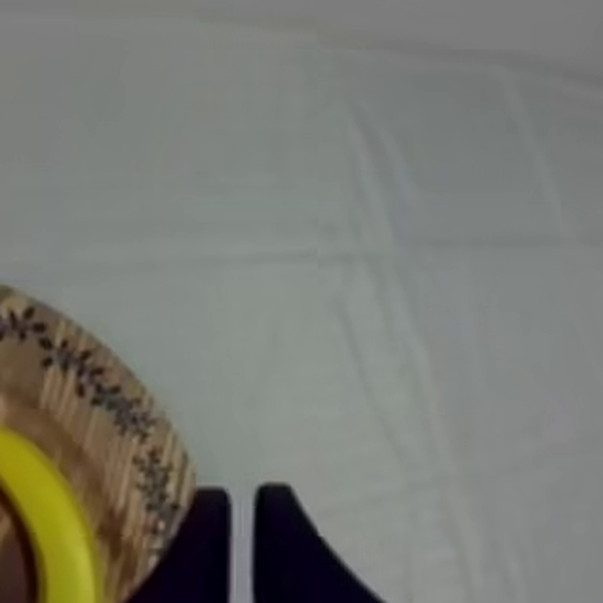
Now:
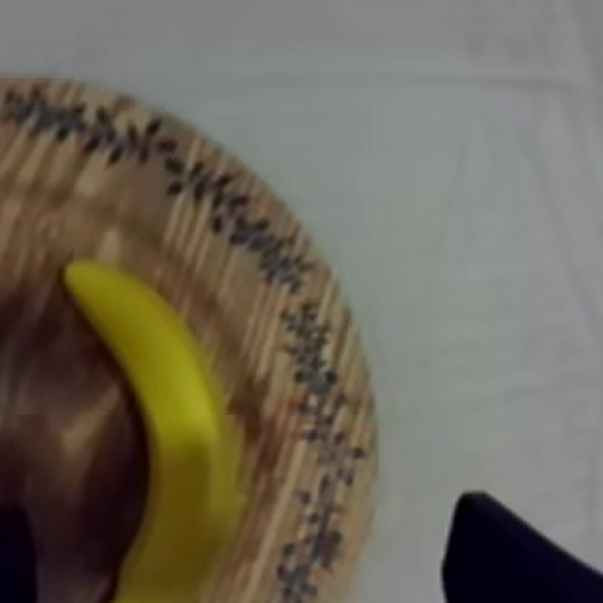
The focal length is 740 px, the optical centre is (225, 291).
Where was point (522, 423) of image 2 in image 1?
[340, 534]
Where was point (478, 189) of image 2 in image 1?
[293, 349]
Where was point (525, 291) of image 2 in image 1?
[336, 429]
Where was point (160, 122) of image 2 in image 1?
[33, 309]
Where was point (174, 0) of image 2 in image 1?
[43, 203]
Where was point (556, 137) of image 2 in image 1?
[361, 300]
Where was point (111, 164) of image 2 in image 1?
out of view
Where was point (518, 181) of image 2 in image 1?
[328, 340]
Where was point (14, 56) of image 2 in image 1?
out of view
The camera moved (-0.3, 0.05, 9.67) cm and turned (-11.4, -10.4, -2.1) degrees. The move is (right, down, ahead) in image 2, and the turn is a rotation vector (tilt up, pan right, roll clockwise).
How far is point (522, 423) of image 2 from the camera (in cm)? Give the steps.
Match in image 1: (340, 534)
Lens distortion: too large to triangulate
Estimated depth ~ 36.6 cm
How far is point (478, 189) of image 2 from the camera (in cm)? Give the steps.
Match in image 1: (293, 349)
Lens distortion: too large to triangulate
Estimated depth ~ 38.9 cm
